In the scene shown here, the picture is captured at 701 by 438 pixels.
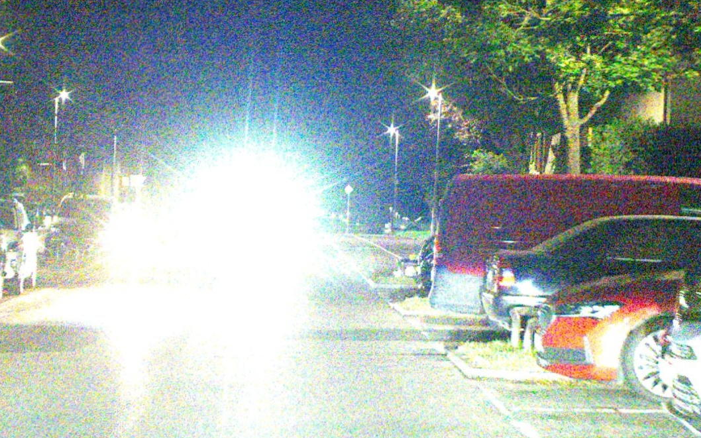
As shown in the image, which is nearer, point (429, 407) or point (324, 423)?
point (324, 423)

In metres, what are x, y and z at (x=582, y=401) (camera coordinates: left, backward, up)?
(-1.76, -17.27, -1.38)

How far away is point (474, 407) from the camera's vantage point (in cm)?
1682

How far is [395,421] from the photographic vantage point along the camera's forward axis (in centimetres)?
1575

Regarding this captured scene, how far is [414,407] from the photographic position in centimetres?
1662

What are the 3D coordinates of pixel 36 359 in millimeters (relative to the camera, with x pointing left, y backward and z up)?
(2957, -21299, -1310)

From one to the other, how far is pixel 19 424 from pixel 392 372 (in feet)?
18.0

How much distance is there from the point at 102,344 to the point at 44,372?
3846 mm

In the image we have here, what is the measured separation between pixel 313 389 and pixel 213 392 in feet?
2.75

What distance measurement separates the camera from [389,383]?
738 inches

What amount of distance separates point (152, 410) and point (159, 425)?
3.99 feet

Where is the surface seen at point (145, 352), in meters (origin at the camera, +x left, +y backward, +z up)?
(2.04, -22.55, -1.32)

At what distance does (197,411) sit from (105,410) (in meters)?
0.68

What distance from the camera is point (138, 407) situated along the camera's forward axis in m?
16.6

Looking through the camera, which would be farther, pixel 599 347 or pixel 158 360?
pixel 158 360

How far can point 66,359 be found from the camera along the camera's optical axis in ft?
70.1

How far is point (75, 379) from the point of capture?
62.2ft

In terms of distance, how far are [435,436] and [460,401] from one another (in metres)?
2.49

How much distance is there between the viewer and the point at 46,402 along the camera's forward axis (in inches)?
665

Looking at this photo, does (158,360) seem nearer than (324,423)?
No

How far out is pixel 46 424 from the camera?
15297 mm

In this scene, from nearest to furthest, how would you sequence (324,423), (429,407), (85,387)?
(324,423), (429,407), (85,387)

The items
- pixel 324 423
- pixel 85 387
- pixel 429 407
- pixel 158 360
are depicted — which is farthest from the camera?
pixel 158 360
